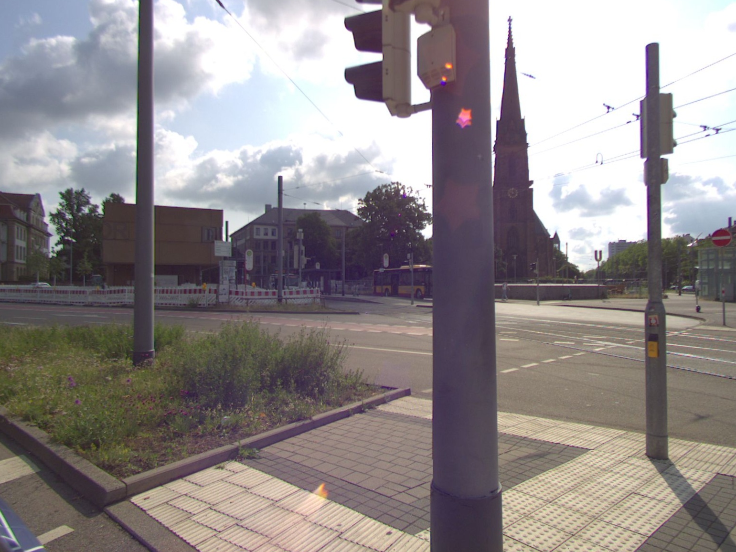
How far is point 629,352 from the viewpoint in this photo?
381 inches

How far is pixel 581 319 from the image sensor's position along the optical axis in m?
18.7

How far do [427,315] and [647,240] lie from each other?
19566mm

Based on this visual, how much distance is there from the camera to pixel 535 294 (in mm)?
41906

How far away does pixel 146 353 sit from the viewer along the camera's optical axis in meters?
7.59

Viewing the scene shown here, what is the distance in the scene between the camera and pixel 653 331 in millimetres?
14087

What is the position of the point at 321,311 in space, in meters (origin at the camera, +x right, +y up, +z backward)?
(-2.06, -1.53, -21.24)

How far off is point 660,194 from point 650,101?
336mm

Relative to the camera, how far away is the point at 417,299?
37.2 m

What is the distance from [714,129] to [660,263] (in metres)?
0.45

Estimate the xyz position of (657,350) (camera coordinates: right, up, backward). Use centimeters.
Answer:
(601, -151, -986)

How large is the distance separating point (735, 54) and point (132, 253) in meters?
41.1

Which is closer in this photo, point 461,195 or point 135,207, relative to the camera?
point 461,195

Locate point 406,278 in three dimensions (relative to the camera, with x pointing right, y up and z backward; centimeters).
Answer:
(347, -23, -4257)

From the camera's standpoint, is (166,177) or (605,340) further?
(605,340)

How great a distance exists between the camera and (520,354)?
9.59 metres

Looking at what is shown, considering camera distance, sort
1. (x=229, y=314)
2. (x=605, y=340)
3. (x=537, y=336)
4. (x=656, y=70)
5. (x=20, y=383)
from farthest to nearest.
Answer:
(x=229, y=314) → (x=537, y=336) → (x=605, y=340) → (x=20, y=383) → (x=656, y=70)

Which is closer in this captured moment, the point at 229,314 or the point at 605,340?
the point at 605,340

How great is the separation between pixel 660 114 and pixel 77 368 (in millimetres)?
8024

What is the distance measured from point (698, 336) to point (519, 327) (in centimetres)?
473

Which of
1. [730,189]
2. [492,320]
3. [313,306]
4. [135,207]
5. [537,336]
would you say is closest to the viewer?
[730,189]

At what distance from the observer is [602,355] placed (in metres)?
9.47

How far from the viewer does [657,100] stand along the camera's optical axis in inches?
66.7
